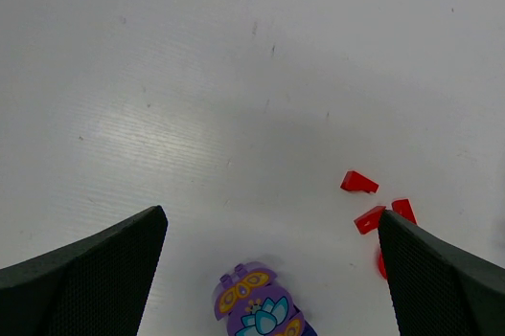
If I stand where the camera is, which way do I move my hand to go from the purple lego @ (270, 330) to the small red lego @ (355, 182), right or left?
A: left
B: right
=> B
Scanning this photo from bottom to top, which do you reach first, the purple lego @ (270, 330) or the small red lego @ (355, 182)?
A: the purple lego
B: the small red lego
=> A
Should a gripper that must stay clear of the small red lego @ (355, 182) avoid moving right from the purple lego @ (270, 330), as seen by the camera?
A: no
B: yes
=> B
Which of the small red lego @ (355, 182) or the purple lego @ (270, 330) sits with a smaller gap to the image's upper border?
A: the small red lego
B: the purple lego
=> A
